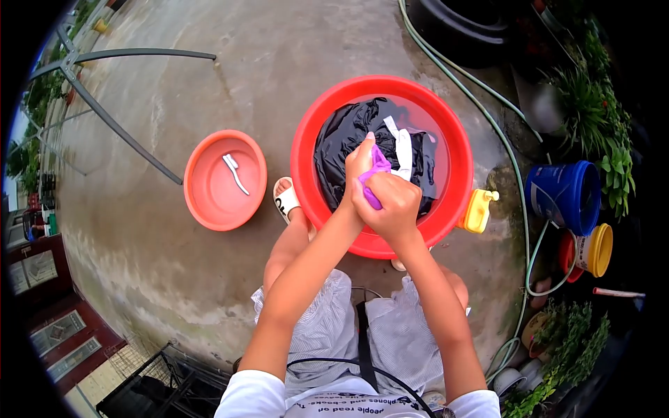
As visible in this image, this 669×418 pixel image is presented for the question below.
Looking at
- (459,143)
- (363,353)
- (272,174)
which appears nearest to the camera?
(363,353)

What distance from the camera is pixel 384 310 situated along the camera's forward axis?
0.438 meters

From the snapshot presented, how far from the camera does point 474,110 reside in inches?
28.61

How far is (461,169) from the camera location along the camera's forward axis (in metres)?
0.625

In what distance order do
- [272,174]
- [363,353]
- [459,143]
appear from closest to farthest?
[363,353] < [459,143] < [272,174]

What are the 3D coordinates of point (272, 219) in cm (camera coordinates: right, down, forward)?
(-23.0, 5.1, 83.0)

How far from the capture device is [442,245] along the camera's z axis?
78.9 centimetres

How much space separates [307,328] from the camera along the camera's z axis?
0.354 metres

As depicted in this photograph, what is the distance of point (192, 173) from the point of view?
0.736m

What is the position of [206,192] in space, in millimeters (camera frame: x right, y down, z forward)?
(-507, -59, 775)

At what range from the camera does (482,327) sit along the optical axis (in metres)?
0.775

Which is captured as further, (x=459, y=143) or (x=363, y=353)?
(x=459, y=143)

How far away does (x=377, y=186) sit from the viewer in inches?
9.19

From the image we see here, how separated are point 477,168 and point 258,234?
0.975 m

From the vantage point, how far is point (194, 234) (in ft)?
2.963

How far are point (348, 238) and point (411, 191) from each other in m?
0.102

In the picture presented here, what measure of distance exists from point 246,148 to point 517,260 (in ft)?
4.546

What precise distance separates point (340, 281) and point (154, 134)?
51.23 inches

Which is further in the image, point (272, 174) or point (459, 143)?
point (272, 174)

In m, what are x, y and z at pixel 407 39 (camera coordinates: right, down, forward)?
(0.371, -0.805, 0.750)

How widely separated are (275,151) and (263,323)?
0.710m

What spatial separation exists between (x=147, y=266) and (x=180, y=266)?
0.353m
